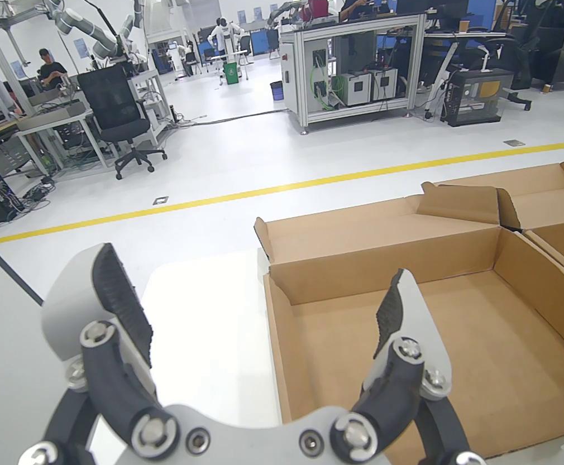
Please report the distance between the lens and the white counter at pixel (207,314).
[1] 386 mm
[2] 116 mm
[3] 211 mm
[1]
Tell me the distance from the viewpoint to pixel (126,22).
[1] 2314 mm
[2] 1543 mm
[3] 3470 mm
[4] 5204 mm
[3]
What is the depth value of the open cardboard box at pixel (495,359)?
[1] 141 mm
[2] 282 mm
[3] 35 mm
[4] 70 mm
[2]
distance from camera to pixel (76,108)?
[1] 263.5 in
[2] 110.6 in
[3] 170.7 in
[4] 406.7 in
[2]
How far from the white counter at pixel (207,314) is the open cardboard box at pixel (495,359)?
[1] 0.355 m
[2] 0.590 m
[1]
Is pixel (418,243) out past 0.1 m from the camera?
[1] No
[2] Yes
[2]
